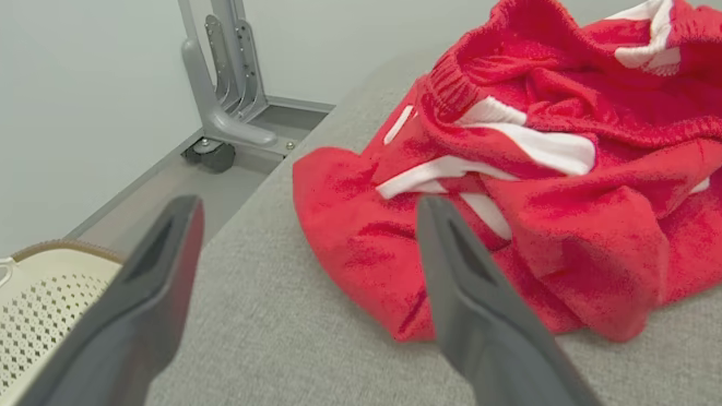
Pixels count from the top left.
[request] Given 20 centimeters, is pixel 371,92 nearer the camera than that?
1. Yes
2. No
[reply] 2.
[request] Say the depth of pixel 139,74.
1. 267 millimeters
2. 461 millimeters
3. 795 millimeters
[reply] 3.
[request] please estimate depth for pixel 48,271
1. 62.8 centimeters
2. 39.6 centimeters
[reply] 1.
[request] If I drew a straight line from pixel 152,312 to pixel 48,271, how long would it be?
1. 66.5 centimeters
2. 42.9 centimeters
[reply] 1.
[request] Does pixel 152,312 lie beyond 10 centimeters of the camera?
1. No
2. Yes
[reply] 1.
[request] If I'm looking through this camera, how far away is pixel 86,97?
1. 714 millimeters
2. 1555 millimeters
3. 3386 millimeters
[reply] 1.
